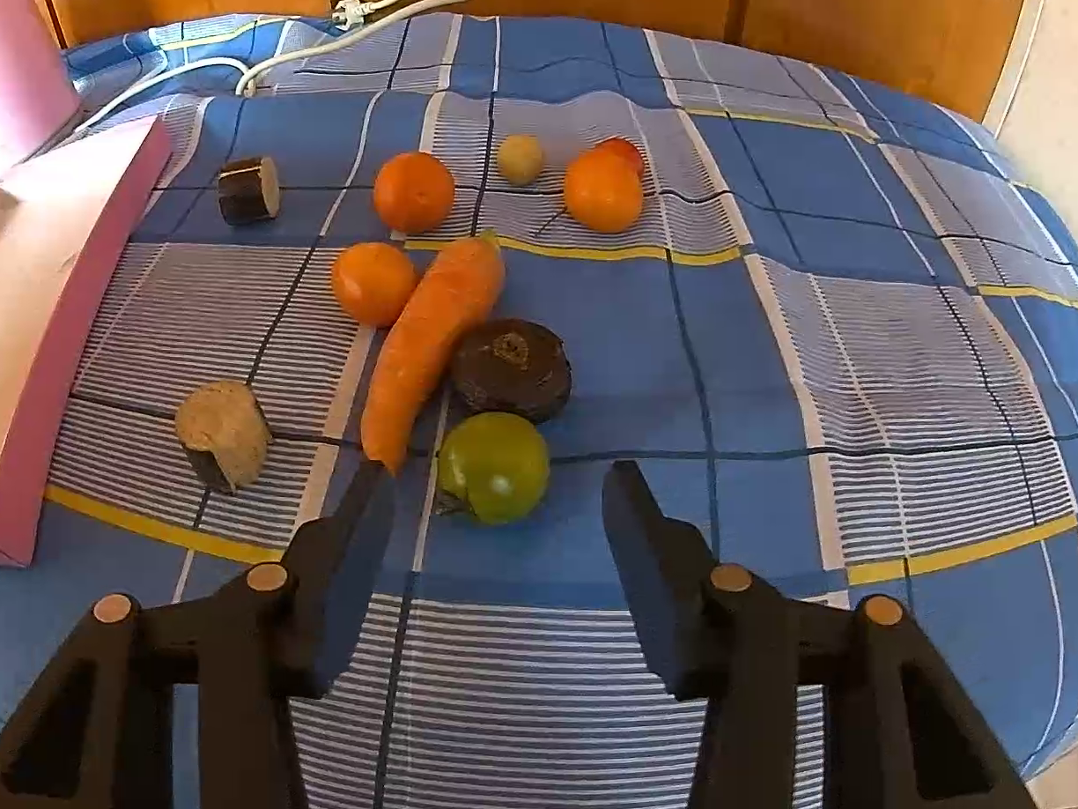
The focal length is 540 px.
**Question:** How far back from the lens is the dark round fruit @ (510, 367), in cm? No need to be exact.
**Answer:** The dark round fruit @ (510, 367) appears at a camera distance of 18 centimeters.

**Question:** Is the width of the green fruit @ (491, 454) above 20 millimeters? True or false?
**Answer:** true

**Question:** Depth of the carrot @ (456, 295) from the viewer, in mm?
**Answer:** The distance between the lens and the carrot @ (456, 295) is 198 millimeters.

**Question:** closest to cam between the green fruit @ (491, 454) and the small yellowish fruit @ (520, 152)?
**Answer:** In this photo, of the green fruit @ (491, 454) and the small yellowish fruit @ (520, 152), the one closer to the camera is the green fruit.

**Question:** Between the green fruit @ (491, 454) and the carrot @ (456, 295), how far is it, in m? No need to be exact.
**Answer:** A straight line from the carrot @ (456, 295) to the green fruit @ (491, 454) would be 0.07 meters long.

